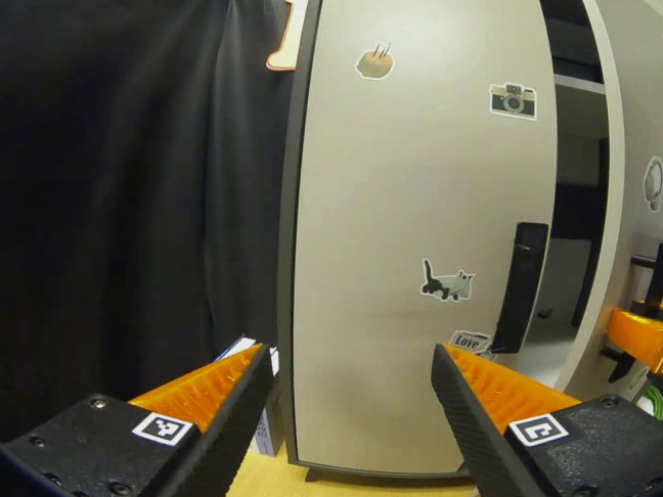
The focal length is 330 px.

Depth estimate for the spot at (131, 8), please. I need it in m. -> roughly 0.383 m
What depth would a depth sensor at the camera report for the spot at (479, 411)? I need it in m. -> roughly 0.087 m
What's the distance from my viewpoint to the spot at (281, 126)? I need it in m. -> roughly 0.746 m
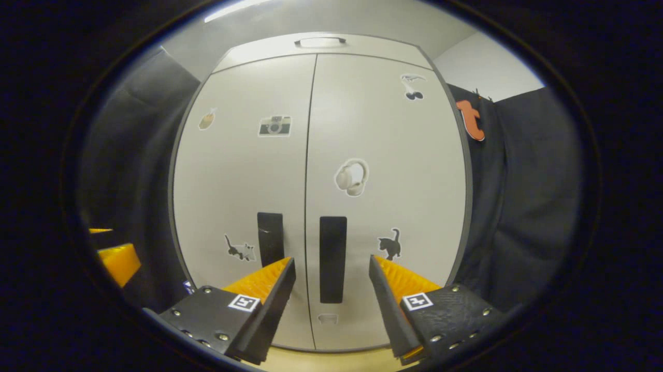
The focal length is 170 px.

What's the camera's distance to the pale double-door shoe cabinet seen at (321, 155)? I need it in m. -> roughly 0.196 m
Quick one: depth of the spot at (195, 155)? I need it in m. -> roughly 0.190 m
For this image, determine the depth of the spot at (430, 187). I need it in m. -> roughly 0.199 m
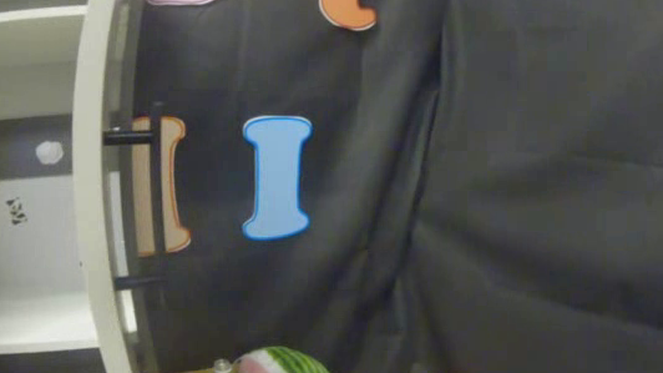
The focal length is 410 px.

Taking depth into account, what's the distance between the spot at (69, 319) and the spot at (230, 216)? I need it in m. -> roughly 0.435 m
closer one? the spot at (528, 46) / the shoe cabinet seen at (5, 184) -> the shoe cabinet seen at (5, 184)
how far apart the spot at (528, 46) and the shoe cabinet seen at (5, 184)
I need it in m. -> roughly 1.087 m
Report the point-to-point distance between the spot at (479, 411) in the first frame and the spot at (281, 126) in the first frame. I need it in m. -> roughly 0.791 m
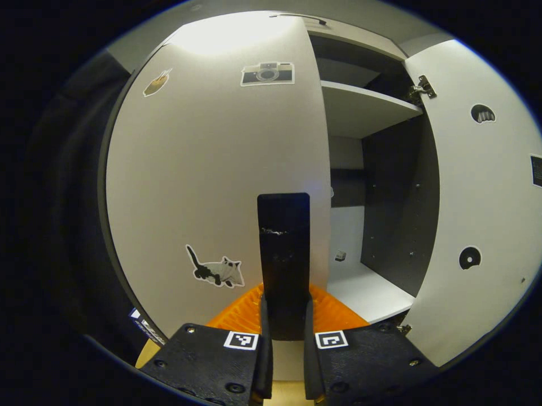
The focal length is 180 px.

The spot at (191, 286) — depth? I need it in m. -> roughly 0.146 m
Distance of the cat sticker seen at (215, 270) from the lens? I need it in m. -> roughly 0.143 m
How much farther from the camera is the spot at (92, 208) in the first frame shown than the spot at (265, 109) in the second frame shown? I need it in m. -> 0.278 m
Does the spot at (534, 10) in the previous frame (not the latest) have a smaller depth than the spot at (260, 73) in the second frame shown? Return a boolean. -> false
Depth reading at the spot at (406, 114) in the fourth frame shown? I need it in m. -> roughly 0.236 m
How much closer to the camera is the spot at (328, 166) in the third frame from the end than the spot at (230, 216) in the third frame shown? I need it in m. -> 0.633 m
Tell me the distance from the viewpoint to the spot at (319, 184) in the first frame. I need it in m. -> roughly 0.307 m
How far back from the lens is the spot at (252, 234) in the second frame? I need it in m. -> roughly 0.188 m
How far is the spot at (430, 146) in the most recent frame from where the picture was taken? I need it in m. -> roughly 0.215 m
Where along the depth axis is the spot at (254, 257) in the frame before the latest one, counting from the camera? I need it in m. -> roughly 0.867 m
